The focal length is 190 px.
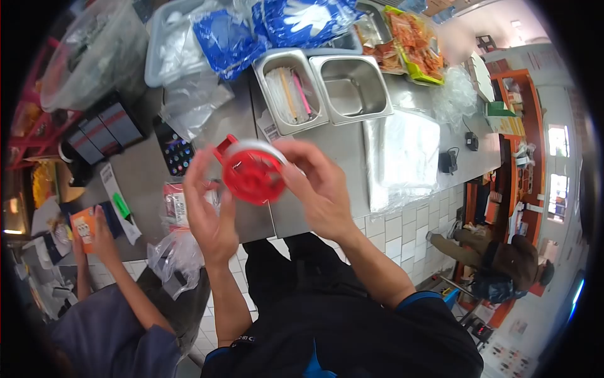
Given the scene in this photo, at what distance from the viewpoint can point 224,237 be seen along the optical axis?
0.759 feet

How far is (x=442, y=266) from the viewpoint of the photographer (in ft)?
5.462

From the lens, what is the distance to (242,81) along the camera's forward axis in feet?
1.485

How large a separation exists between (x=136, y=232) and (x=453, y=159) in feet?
3.354

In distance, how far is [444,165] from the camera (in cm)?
54.9

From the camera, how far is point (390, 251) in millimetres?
1500

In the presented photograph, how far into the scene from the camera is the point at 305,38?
1.025 ft

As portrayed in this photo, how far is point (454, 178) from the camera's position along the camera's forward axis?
1.932ft

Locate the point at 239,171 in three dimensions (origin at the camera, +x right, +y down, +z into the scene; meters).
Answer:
(-0.067, -0.027, 0.210)

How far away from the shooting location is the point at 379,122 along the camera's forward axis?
47.0cm

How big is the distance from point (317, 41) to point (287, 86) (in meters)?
0.128

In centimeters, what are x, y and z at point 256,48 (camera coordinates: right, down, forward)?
(-8.3, -28.9, 29.5)

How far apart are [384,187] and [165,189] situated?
0.535 metres

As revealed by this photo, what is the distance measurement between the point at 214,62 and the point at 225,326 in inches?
19.67

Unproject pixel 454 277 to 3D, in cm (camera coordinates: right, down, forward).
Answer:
(210.2, 111.1, 180.1)

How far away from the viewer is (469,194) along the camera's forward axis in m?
1.485

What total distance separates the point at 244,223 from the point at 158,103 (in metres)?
0.435
